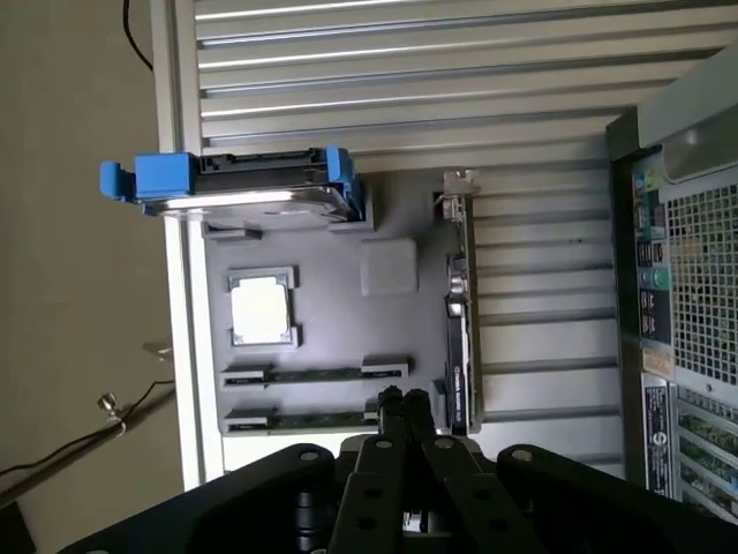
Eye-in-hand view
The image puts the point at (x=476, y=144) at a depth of 36.0cm.
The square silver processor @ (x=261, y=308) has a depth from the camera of 35.0cm.
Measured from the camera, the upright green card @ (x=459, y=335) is 28.4cm away.
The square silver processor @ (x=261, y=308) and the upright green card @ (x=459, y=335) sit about 15.5cm from each other.
